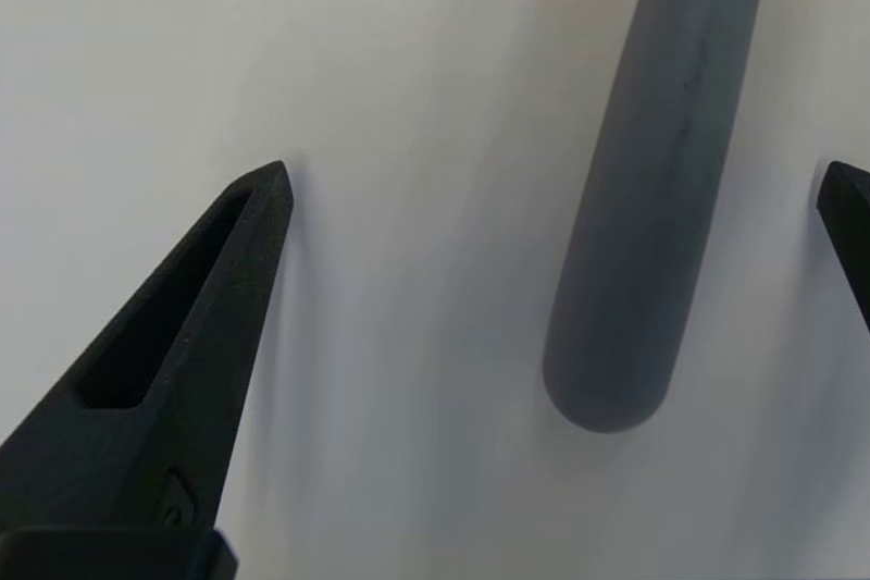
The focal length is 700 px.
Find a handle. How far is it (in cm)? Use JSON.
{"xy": [629, 274], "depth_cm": 11.5}
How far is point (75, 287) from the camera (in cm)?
14.0
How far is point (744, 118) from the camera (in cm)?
12.6
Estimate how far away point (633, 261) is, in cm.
11.4
